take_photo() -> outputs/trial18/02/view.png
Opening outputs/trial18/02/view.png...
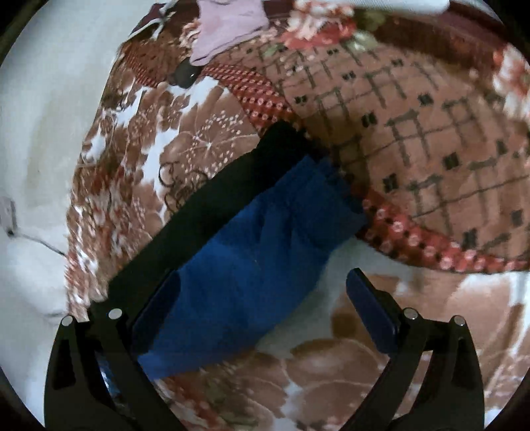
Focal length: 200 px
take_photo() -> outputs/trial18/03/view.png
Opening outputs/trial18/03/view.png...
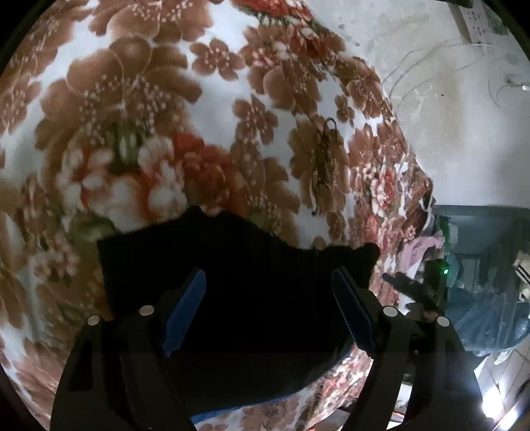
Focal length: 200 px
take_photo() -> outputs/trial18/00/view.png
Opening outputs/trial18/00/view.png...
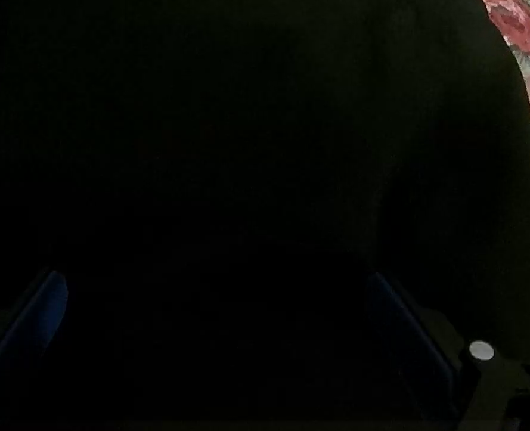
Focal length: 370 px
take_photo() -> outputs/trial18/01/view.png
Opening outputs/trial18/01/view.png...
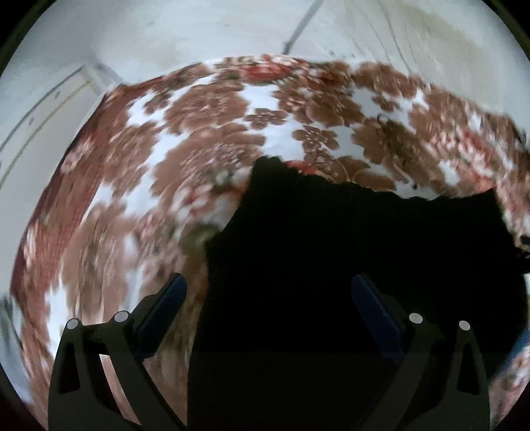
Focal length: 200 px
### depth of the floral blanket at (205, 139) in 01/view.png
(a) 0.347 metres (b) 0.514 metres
a

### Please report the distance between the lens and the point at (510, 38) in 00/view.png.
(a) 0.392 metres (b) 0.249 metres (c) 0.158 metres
b

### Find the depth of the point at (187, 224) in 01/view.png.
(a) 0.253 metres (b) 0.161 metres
a

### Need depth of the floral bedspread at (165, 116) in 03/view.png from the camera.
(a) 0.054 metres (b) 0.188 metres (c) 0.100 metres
b

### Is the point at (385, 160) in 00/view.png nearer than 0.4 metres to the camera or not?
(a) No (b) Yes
b

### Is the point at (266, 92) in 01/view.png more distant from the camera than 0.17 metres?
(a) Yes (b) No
a

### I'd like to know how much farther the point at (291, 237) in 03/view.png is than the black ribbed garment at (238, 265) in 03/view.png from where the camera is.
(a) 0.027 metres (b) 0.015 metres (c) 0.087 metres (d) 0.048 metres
c

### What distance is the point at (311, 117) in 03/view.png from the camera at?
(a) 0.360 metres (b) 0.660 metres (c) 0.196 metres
a

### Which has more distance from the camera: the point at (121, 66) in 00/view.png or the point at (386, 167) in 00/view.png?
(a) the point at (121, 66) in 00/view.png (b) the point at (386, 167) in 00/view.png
b

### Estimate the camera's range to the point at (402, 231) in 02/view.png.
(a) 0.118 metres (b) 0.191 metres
a

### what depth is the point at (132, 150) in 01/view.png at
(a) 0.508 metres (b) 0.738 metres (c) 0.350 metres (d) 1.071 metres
c

